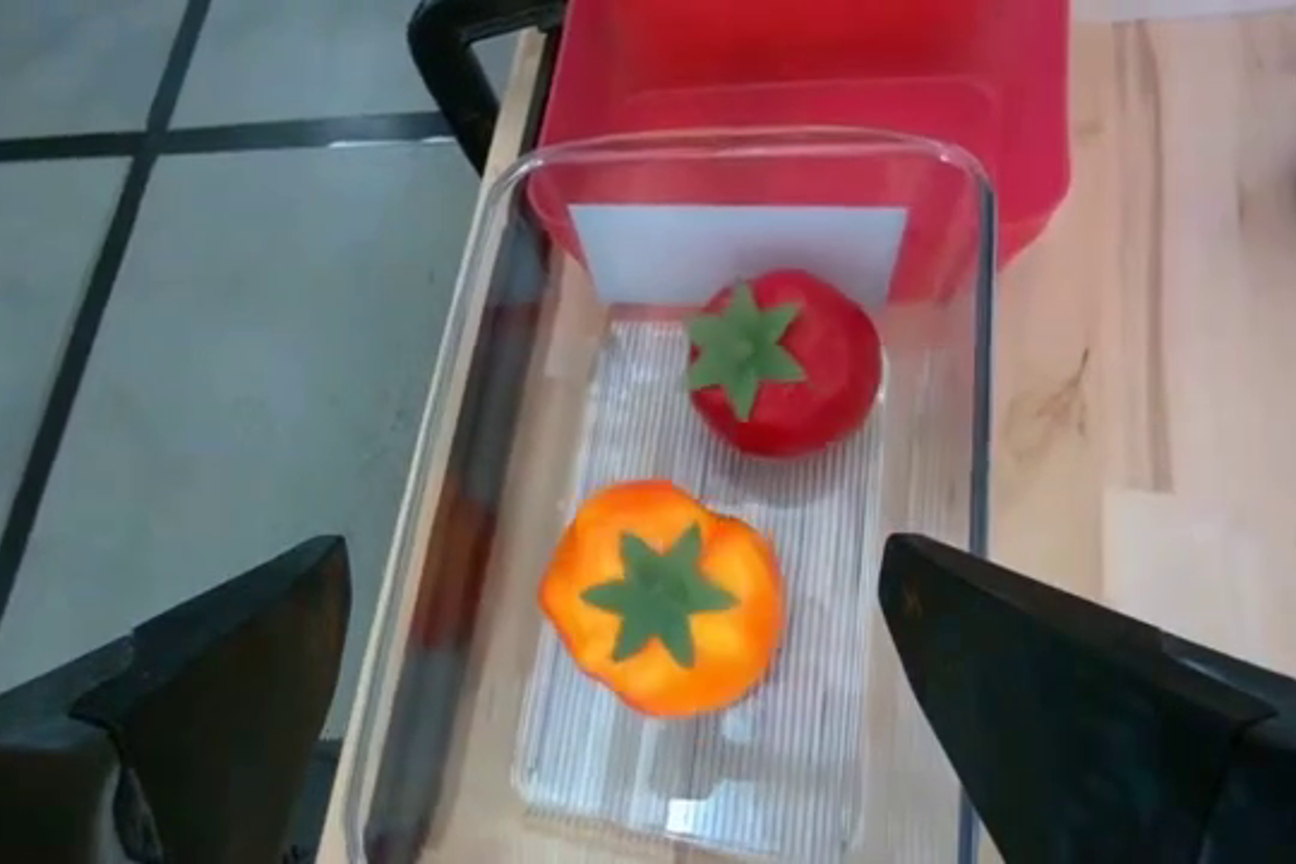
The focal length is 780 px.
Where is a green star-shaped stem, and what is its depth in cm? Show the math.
Pixel: (663, 591)
Edges: (624, 536), (693, 660)
Size in pixels = √((693 − 624)² + (660 − 536)²) = 142 px
Actual size ≈ 4.3 cm
Distance = focal length × actual size / size in pixels = 780 × 4.3 / 142 = 23.6 cm
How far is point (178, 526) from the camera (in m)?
1.42
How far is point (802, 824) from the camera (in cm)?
26.8
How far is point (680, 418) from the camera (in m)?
0.33
